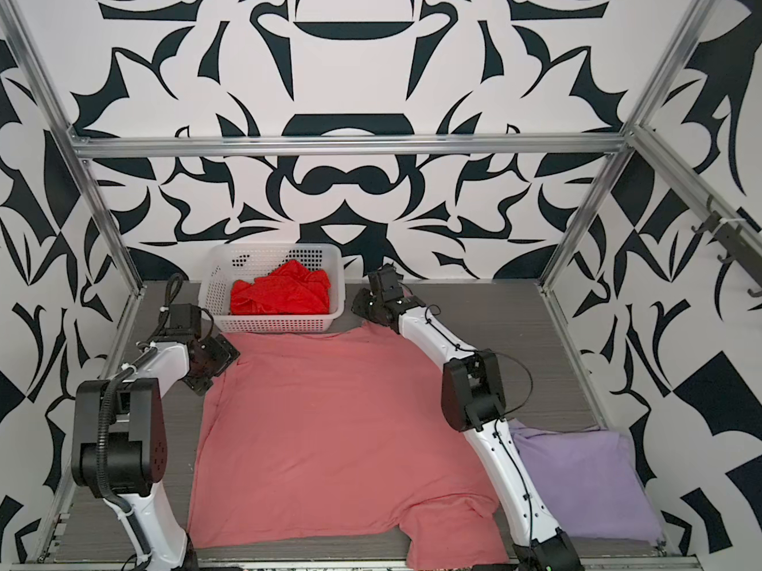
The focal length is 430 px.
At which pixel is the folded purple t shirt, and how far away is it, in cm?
(590, 477), 86.1 cm
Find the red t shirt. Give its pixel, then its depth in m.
(292, 287), 1.143 m
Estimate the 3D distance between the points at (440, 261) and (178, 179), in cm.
72.9
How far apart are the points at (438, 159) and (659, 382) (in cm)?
65.5
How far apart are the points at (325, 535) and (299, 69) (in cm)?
89.7
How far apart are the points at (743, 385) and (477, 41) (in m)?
0.742
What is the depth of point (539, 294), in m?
1.238
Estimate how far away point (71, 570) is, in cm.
78.5
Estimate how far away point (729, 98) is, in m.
0.729
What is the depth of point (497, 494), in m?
0.717
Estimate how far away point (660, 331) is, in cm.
86.8
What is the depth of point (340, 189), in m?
1.061
